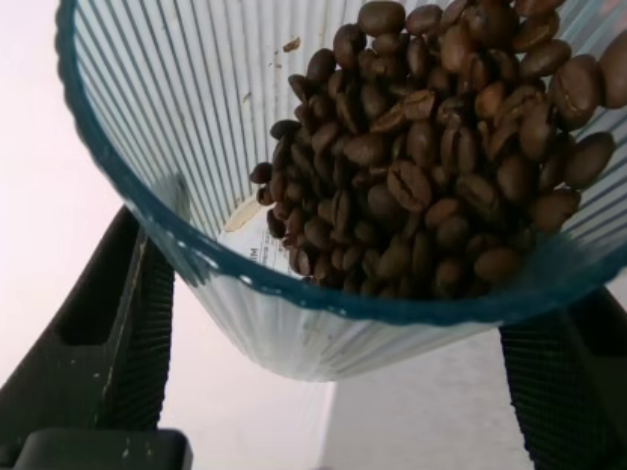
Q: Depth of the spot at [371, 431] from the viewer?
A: 692 mm.
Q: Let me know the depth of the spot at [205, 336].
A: 672 mm.
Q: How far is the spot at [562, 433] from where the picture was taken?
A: 87 mm.
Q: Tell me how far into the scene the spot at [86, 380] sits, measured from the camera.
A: 71 mm.
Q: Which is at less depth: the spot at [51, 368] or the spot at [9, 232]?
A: The spot at [51, 368].
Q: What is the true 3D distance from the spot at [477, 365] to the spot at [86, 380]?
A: 375 mm.
